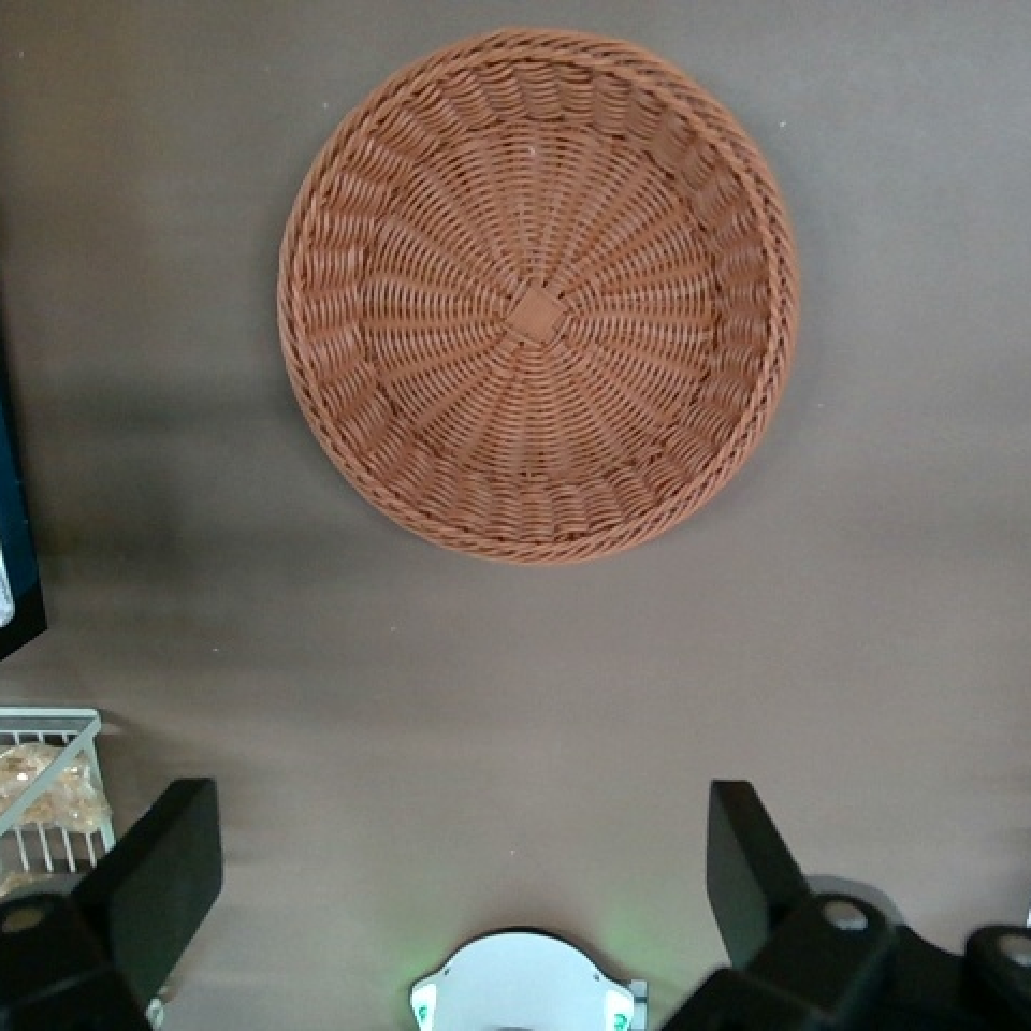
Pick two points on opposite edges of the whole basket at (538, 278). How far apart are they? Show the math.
Actual span ≈ 29.0 cm
Edges: (278, 296), (795, 296)
Span in the image = 795 - 278 = 517 px
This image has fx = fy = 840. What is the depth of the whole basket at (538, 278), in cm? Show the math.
Distance = focal length × actual span / span in the image = 840 × 29.0 / 517 = 47.1 cm
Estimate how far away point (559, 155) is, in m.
0.480
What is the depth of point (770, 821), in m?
0.130
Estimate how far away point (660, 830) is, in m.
0.641
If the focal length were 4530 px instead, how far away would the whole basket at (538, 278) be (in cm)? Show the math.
Distance = focal length × actual span / span in the image = 4530 × 29.0 / 517 = 254.1 cm
